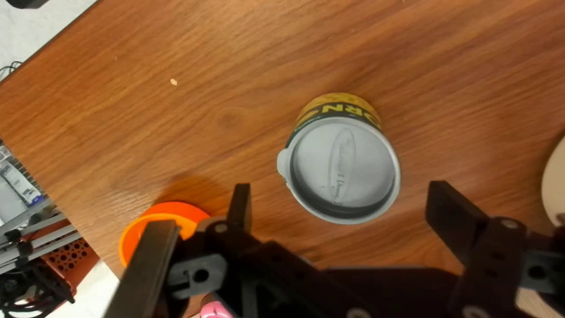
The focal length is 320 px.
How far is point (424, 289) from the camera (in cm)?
8.8
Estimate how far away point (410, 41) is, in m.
0.203
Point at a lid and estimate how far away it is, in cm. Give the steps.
Position in the image: (338, 161)
Edge pixels: (306, 126), (379, 214)
Apparent span = √((379 - 306)² + (214 - 126)²) = 114 px
Physical span ≈ 6.2 cm
Distance from the camera = focal length · physical span / apparent span = 320 · 6.2 / 114 = 17.4 cm
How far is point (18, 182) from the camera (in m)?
1.187
